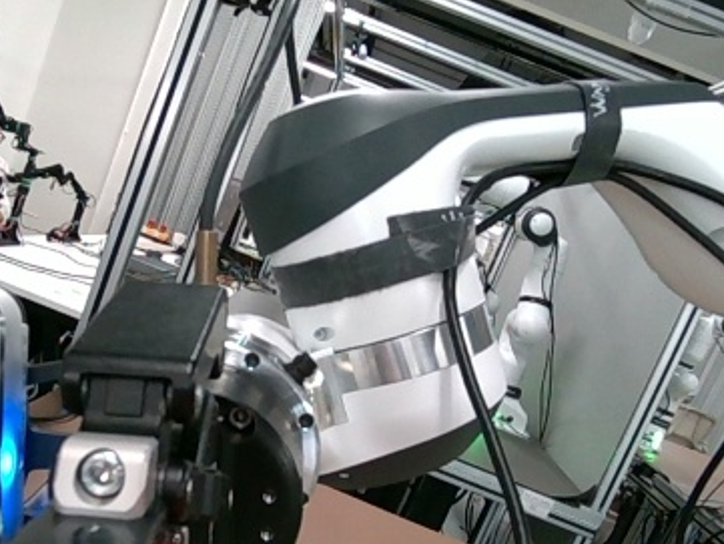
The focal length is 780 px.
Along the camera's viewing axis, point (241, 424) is 283mm out.
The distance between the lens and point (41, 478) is 243mm.
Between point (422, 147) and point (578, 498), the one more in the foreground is point (422, 147).
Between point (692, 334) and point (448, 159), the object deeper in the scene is point (692, 334).
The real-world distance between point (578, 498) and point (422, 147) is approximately 1966mm.
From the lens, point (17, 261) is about 2193mm away.
